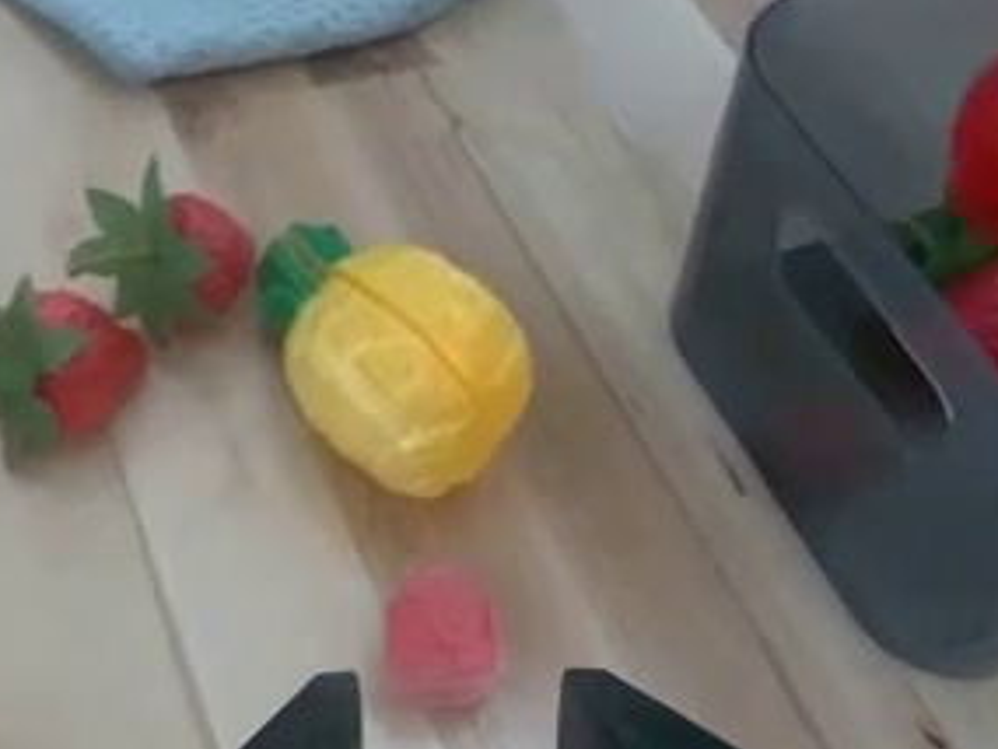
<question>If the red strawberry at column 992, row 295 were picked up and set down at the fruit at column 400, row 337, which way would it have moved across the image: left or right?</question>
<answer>left</answer>
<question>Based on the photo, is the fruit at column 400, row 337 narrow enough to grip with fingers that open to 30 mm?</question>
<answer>No.</answer>
